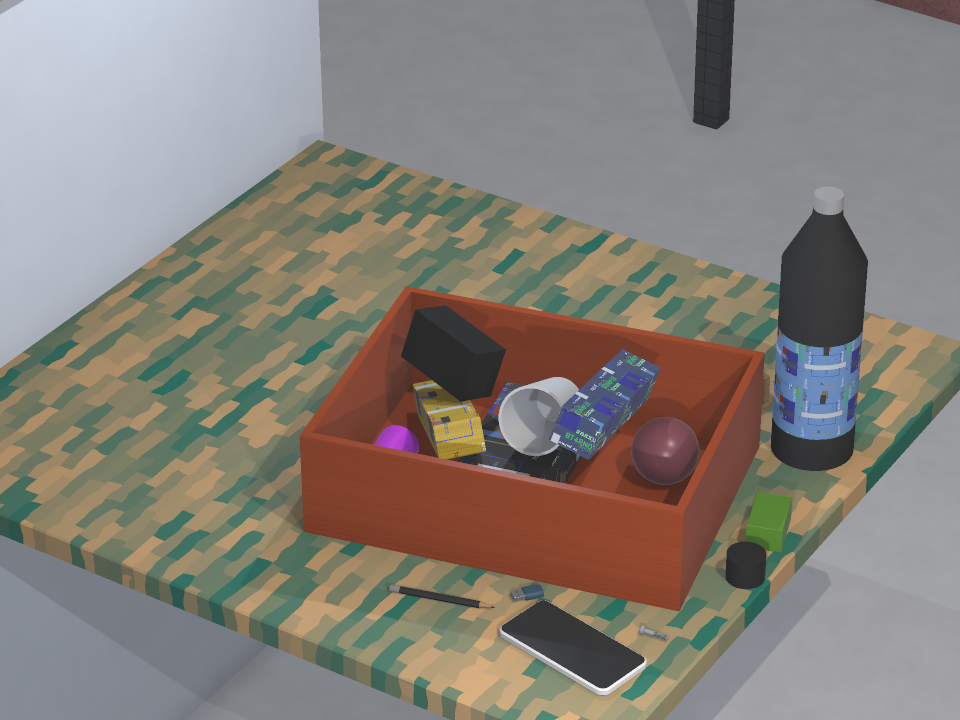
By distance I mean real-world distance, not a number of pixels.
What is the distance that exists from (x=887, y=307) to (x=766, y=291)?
131.7cm

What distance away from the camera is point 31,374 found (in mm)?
3303

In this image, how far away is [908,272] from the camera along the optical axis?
4.81m

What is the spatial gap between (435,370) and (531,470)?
157 millimetres

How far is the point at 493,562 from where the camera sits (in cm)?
299.1

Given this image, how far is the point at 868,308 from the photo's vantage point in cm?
471.6

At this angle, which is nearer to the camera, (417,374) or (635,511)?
(635,511)

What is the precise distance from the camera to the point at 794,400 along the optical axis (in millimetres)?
3102

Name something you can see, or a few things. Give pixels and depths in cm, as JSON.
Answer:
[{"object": "box", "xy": [604, 404], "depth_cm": 297.7}, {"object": "cylinder", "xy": [745, 565], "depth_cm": 295.6}]

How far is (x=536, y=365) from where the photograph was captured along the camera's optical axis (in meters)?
3.21

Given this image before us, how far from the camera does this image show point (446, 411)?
10.066ft

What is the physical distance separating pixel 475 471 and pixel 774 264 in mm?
1969

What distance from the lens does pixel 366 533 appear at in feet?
9.94

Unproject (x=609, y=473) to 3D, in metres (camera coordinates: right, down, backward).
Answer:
(0.136, 0.119, -3.134)

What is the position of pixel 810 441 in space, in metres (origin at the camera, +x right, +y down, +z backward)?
(0.345, 0.085, -3.121)

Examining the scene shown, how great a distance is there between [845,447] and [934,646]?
941 millimetres

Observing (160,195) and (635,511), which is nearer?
(635,511)

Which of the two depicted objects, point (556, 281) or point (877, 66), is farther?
point (877, 66)
